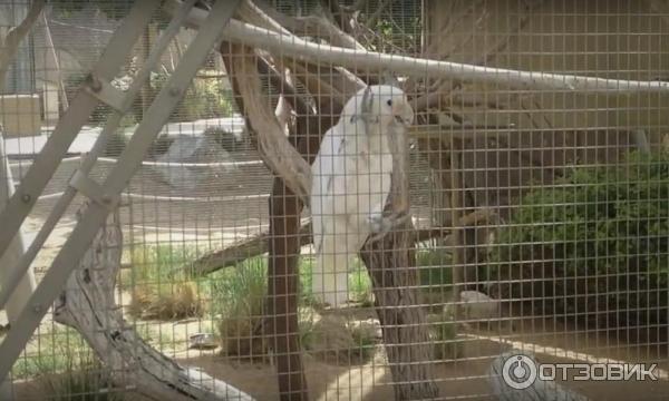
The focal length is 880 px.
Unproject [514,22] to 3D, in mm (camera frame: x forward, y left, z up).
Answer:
(3992, -813, 803)

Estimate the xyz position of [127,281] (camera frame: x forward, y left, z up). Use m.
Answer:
(4.52, 1.06, -0.41)

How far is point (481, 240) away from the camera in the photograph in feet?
18.2

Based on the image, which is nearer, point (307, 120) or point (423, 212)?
point (307, 120)

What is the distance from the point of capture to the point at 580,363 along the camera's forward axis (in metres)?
4.30

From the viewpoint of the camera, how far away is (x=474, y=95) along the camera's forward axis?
368 centimetres

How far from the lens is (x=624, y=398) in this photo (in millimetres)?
3924

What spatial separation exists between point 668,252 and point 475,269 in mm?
1579

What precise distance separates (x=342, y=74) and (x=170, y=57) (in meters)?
1.10

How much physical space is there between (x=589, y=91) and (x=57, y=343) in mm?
2734

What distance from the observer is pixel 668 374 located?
13.6 ft

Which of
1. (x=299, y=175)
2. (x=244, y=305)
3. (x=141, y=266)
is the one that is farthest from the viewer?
(x=244, y=305)

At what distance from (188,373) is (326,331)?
4.55ft

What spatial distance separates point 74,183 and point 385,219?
1.05m

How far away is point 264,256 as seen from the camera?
512cm

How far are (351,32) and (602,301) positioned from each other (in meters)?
2.21

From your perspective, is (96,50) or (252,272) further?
(252,272)

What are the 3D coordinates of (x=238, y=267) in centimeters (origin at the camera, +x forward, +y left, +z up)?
(515, 56, -39)

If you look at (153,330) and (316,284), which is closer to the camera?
(316,284)

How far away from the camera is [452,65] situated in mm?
2885

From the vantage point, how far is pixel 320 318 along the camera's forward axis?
16.6 ft

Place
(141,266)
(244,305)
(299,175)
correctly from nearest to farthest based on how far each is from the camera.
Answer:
(299,175) → (141,266) → (244,305)

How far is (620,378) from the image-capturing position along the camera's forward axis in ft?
12.7
